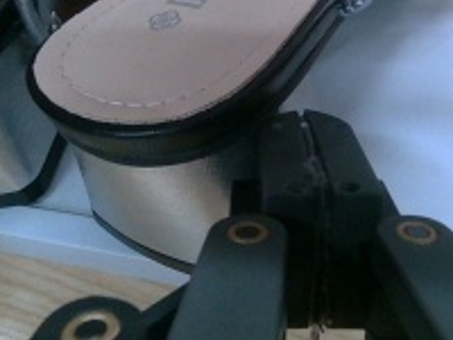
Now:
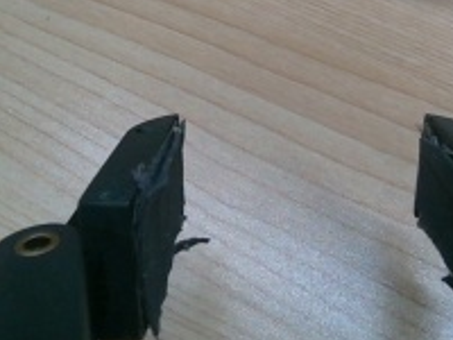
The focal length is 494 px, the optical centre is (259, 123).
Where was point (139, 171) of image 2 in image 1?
on the gripper
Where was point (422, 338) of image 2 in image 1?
out of view
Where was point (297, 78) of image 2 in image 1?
out of view
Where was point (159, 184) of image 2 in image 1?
on the gripper
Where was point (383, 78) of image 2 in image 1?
out of view
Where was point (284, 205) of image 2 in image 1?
out of view
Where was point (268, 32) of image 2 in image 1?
out of view
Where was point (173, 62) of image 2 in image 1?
out of view
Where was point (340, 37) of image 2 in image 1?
out of view
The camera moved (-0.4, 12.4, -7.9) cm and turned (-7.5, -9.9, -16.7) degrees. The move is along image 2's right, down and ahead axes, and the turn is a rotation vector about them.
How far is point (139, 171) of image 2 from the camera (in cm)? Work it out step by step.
In image 1: it moves with the camera, so can't triangulate
Depth by eye ~ 7.8 cm
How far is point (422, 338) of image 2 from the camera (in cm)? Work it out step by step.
In image 1: out of view, so can't triangulate
Depth by eye ~ 11.2 cm
